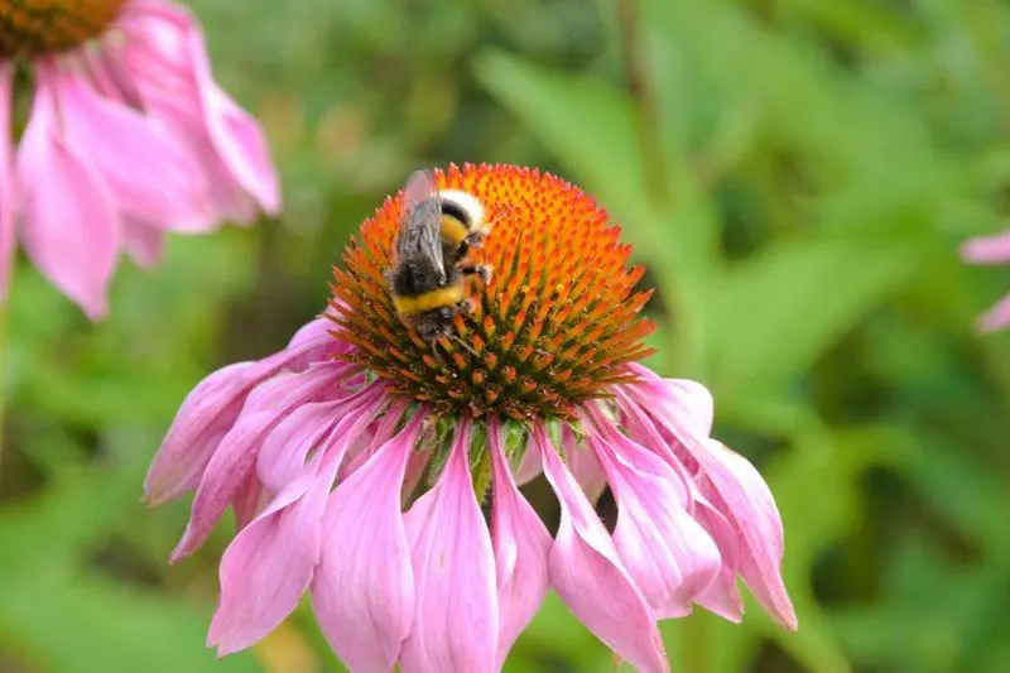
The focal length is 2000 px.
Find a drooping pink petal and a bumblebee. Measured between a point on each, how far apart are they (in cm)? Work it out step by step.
Drooping pink petal: at (65, 207), depth: about 25.1 cm
Bumblebee: at (434, 255), depth: about 19.6 cm
Difference in the image plane: about 4.9 cm
Depth difference = 25.1 - 19.6 = 5.5 cm
Total distance = sqrt(difference in the image plane^2 + depth difference^2) = sqrt(4.9^2 + 5.5^2) = 7.4 cm
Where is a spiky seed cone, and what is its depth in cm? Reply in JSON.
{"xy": [516, 313], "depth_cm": 20.9}
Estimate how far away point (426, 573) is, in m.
0.18
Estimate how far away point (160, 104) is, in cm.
27.6
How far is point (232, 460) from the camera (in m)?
0.20
